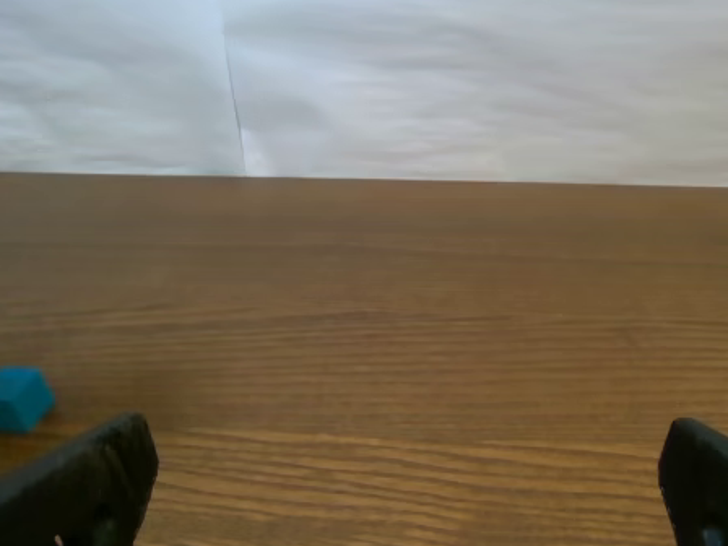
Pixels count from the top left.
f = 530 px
What distance separates the blue cube near <12, 395> from the white wall near <538, 80> in m? Format: JSON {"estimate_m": 0.527}
What is the depth value of the blue cube near <12, 395> in m? Format: JSON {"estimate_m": 0.323}
the depth at the point at <369, 421> in m? Format: JSON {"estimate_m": 0.325}
Distance of the white wall near <538, 80> from camera < 0.83 m? Format: JSON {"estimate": true}
What distance is the point at <304, 324> from the camera at in m? Format: JSON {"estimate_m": 0.409}
Tell me how far into the scene the point at <299, 524> sits, measured from the camera. Use m. Format: JSON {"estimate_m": 0.270}
does the camera sit more than 0.21 m from the point at <210, 251>
Format: JSON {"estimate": true}
Estimate the distance between the camera and the point at <78, 537>. Use m. Format: JSON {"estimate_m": 0.085}
